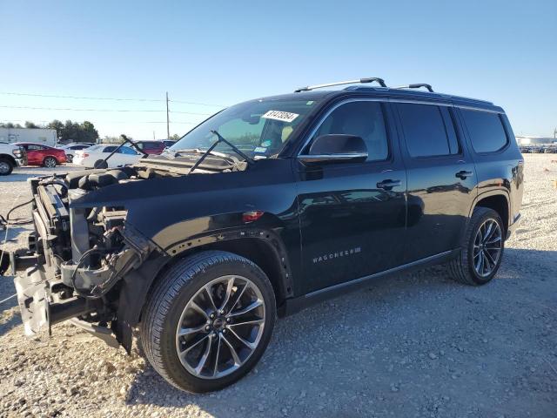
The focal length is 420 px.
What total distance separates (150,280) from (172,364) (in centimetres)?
55

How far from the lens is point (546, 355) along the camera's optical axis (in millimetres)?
3377

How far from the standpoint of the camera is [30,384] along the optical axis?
2.87m

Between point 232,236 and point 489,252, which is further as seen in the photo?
point 489,252

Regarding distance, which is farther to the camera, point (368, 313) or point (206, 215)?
point (368, 313)

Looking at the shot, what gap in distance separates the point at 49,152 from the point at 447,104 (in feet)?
76.3

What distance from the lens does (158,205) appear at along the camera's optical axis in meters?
2.54

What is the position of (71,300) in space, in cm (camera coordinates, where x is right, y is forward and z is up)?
(-126, 254, -55)

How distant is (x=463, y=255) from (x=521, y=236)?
130 inches

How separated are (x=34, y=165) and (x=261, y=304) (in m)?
24.2

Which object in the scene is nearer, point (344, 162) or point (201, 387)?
point (201, 387)

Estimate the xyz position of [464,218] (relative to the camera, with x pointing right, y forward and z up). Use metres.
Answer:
(2.02, 4.53, -0.10)

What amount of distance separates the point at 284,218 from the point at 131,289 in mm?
1117

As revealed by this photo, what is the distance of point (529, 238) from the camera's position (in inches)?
279

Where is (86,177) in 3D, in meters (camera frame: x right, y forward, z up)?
(-1.39, 3.02, 0.23)

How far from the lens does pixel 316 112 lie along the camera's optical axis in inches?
131

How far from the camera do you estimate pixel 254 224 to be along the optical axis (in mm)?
2852

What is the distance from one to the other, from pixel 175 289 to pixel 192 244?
299 millimetres

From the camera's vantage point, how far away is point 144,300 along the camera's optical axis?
8.41 feet

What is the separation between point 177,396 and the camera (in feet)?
9.12

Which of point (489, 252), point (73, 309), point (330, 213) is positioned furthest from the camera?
point (489, 252)

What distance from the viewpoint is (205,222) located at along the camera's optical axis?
8.71 ft

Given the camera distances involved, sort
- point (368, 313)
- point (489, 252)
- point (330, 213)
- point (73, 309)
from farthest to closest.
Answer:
1. point (489, 252)
2. point (368, 313)
3. point (330, 213)
4. point (73, 309)
